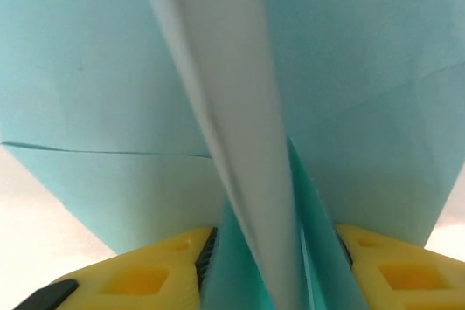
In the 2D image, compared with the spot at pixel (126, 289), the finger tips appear higher.
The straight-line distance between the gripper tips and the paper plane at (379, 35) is 6cm.
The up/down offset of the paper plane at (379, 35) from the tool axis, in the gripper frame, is 5cm up.
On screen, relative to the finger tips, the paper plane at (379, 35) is higher.
